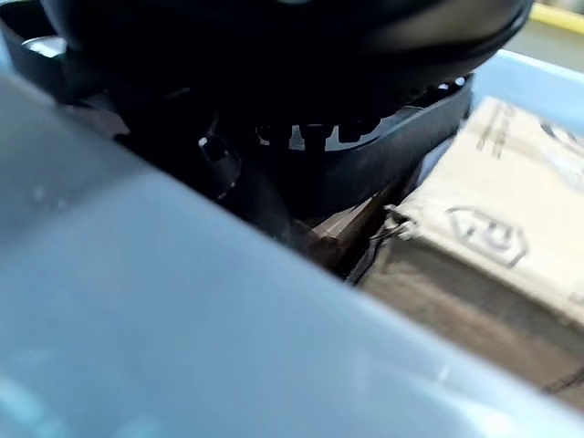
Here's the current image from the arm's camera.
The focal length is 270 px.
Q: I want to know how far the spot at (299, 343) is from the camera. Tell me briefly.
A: The spot at (299, 343) lies at roughly 7.2 centimeters from the camera.
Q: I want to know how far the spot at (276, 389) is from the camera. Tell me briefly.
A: The spot at (276, 389) lies at roughly 6.5 centimeters from the camera.
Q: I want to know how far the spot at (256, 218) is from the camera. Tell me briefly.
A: The spot at (256, 218) lies at roughly 7.2 centimeters from the camera.
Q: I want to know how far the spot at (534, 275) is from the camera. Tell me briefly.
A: The spot at (534, 275) lies at roughly 6.6 centimeters from the camera.
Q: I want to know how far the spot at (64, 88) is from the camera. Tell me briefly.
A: The spot at (64, 88) lies at roughly 8.3 centimeters from the camera.
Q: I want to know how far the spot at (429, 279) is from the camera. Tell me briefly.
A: The spot at (429, 279) lies at roughly 7.2 centimeters from the camera.
